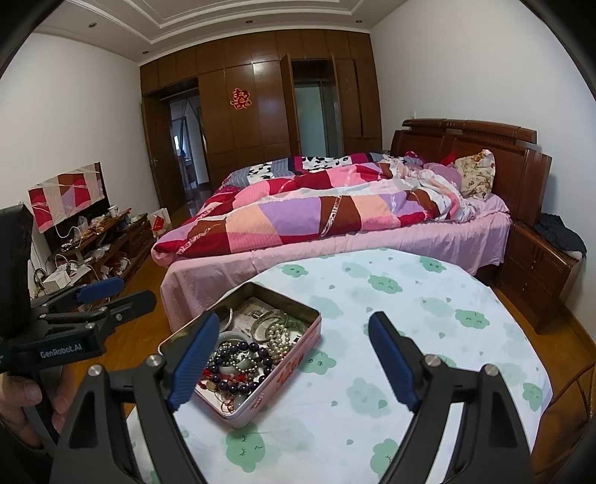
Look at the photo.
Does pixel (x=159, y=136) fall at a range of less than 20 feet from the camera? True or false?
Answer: True.
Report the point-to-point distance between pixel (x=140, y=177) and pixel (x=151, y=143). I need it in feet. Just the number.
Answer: 2.1
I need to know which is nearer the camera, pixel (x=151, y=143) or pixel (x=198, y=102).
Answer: pixel (x=151, y=143)
